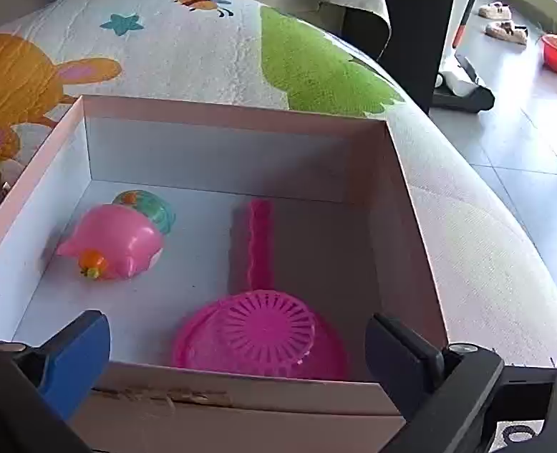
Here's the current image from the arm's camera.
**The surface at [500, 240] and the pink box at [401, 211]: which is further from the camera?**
The surface at [500, 240].

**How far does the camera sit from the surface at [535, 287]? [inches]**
12.9 inches.

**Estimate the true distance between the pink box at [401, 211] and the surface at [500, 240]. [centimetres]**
13.1 centimetres.

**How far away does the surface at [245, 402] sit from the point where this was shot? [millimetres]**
178 millimetres.

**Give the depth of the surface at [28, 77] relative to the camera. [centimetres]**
46.1 centimetres.

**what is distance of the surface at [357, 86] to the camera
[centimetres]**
50.3 centimetres.

